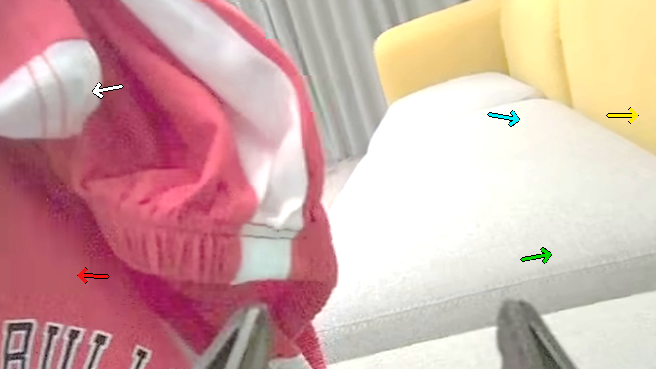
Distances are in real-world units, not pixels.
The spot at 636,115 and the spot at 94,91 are 98.1cm apart.
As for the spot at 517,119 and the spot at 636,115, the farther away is the spot at 517,119.
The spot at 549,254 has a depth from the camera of 56.1cm.
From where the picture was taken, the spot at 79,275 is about 16.5cm away.
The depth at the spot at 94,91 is 15.8cm.
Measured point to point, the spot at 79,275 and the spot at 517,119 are 118.6cm apart.
